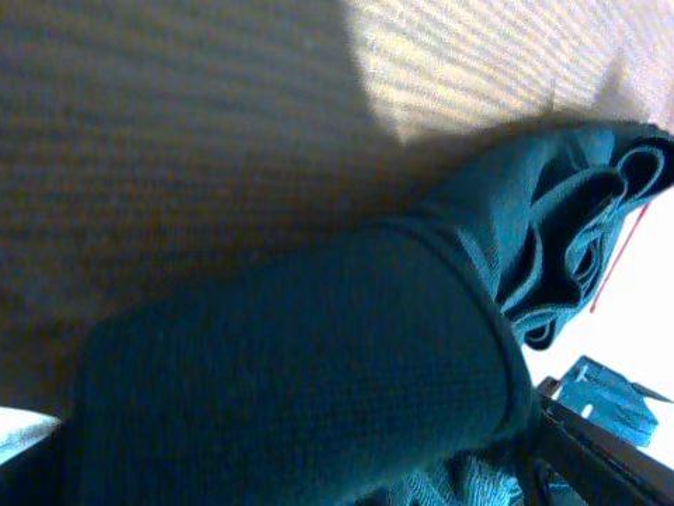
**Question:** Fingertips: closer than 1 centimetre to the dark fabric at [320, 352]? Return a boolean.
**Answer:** False

